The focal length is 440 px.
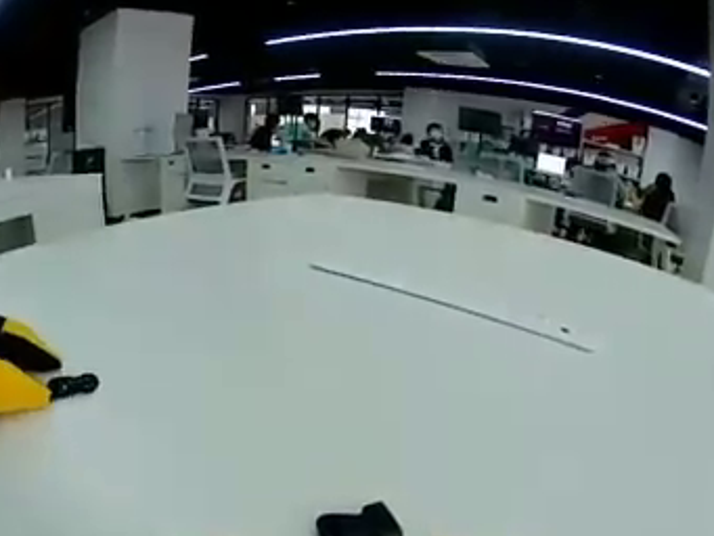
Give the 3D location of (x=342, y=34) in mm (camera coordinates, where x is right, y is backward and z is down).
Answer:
(-146, -4992, -2923)

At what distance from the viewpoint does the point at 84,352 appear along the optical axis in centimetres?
28.4

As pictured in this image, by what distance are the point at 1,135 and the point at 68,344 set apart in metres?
6.553

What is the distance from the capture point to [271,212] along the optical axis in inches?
36.97

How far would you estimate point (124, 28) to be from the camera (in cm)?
395.3

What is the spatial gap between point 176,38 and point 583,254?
5.183m

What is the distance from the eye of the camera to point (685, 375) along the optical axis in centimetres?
36.1

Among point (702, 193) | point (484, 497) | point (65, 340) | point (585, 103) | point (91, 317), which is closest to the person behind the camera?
point (484, 497)

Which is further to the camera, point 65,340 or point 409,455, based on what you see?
point 65,340

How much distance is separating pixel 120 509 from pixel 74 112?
5.923 meters

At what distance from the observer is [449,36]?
4790 millimetres

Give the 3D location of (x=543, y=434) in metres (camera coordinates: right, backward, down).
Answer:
(0.116, -0.242, 0.096)

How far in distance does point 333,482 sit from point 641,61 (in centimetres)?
531.7

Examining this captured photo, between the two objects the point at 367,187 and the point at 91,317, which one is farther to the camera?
the point at 367,187

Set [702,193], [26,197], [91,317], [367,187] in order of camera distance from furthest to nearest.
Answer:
1. [367,187]
2. [702,193]
3. [26,197]
4. [91,317]

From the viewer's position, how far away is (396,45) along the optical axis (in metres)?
5.265

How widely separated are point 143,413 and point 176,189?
13.089 feet

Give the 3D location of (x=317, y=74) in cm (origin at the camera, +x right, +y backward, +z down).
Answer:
(-51.2, -579.9, -272.8)

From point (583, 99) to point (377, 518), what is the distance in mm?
5961

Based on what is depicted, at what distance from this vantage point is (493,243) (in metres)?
0.824

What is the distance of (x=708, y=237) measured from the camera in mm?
1850

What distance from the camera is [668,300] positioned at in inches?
26.62

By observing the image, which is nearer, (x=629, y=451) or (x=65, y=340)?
(x=629, y=451)
